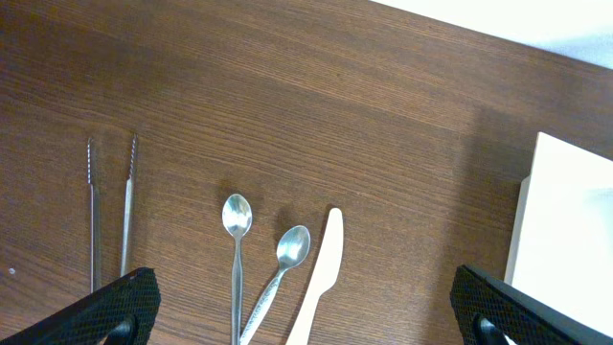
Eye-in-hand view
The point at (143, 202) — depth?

29.7cm

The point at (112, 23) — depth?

34.8cm

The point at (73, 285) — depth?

27.2cm

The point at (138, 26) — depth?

35.0cm

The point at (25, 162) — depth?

29.6cm

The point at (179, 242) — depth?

29.1cm

